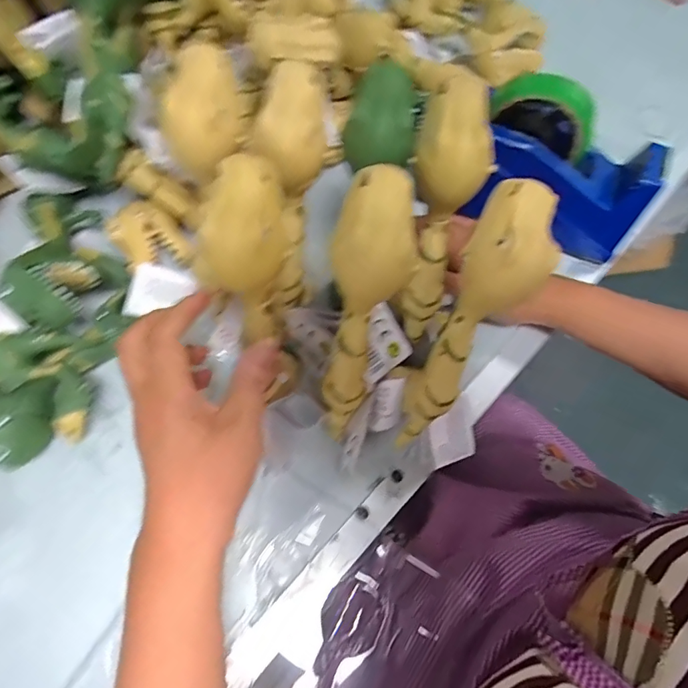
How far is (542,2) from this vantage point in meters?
0.831

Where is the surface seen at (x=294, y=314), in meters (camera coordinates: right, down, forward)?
(-0.038, -0.022, 0.363)

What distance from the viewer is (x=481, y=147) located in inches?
10.59

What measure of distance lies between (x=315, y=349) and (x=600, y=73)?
2.986 feet

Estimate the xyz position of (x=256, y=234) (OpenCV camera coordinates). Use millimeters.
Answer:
(-46, -58, 247)

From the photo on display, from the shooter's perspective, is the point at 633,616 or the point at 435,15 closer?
the point at 633,616

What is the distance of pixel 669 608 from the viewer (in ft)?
0.695

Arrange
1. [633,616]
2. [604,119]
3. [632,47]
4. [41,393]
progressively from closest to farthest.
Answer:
1. [633,616]
2. [41,393]
3. [632,47]
4. [604,119]

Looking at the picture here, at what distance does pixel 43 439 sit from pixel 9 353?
6.9 centimetres

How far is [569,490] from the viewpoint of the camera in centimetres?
43.5

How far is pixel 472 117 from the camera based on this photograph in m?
0.284

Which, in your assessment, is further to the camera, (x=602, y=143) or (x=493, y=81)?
(x=602, y=143)

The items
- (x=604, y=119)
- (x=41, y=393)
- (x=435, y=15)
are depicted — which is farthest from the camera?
(x=604, y=119)

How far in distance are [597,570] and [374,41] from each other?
0.428 metres

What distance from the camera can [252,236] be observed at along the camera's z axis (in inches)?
9.76

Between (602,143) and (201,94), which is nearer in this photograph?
(201,94)

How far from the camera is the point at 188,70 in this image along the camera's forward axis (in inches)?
10.89

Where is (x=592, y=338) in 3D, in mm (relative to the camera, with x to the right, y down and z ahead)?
(209, -5, 394)

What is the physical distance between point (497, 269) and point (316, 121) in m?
0.139

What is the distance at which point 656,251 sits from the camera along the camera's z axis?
107.3cm

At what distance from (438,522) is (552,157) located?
0.330 meters

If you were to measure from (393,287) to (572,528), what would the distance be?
267 mm

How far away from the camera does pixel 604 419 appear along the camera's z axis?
1.076 m
